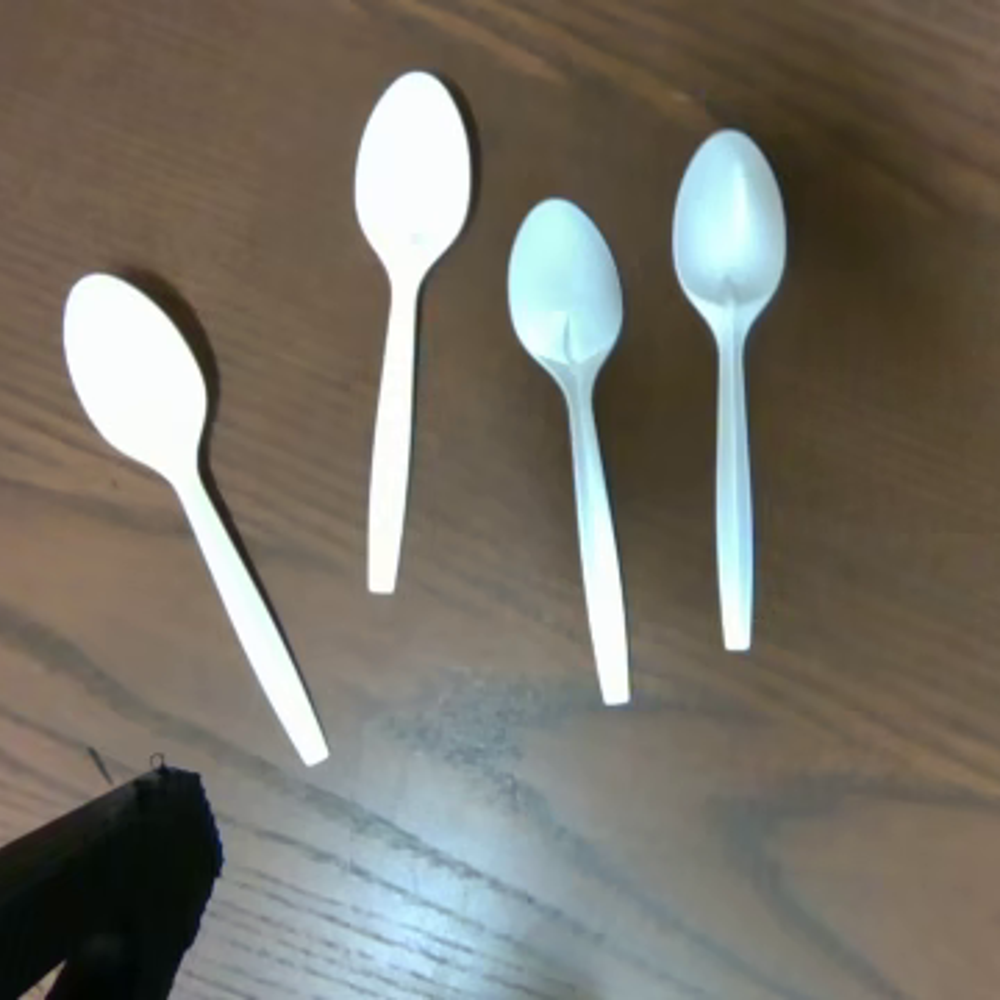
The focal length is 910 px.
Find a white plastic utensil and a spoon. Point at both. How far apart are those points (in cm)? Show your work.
White plastic utensil: at (415, 170), depth ≈ 29.6 cm
Spoon: at (731, 204), depth ≈ 29.7 cm
Offset in the image plane ≈ 10.5 cm
Depth offset = 29.7 − 29.6 = 0.1 cm
Straight-line distance = √(offset in the image plane² + depth offset²) = √(10.5² + 0.1²) = 10.5 cm
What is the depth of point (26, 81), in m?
0.30
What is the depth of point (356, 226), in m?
0.30
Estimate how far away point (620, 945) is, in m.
0.28
